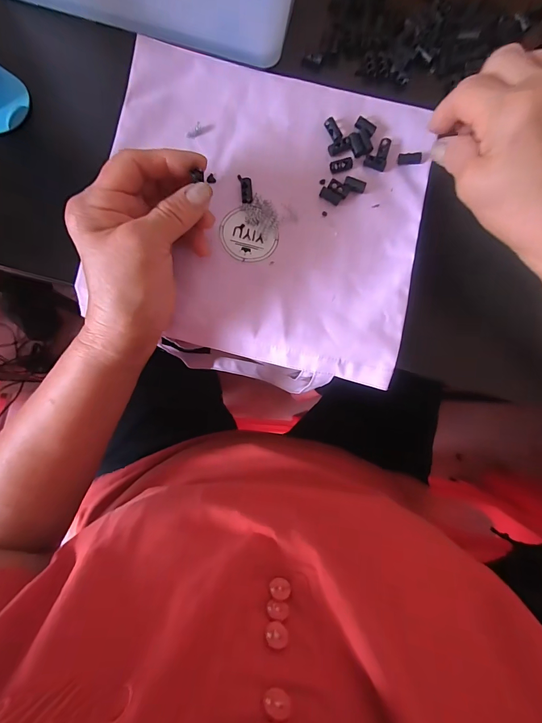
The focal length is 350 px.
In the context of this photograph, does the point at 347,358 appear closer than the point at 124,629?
No

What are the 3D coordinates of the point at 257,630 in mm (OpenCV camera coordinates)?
(-7, 137, 179)

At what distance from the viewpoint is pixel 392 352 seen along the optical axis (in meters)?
0.28

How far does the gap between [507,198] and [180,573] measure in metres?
0.29

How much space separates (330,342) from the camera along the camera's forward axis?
11.20 inches

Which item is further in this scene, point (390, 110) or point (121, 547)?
point (390, 110)

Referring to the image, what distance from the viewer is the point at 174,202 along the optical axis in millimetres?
231

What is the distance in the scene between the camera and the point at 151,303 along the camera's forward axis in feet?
0.76

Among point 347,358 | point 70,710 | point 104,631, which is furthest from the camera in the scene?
point 347,358

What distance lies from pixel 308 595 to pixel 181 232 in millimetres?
235

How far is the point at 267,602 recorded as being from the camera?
194 millimetres

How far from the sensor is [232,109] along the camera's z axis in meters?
0.30

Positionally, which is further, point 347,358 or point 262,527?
point 347,358

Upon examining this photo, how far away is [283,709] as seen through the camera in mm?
152

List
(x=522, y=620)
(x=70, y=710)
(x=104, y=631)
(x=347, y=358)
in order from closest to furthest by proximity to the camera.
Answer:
(x=70, y=710) → (x=104, y=631) → (x=522, y=620) → (x=347, y=358)

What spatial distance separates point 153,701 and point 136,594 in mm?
49

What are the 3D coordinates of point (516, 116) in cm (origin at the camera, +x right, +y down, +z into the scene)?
(13.2, -13.2, 18.9)

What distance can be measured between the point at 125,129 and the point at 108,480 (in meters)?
0.34

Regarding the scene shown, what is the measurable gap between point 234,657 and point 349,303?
240 millimetres

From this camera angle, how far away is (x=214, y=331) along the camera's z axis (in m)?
0.29

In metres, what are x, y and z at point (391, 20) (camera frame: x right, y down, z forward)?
(0.107, -0.302, 0.311)

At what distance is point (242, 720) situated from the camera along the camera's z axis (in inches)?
5.68

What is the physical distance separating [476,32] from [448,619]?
453mm
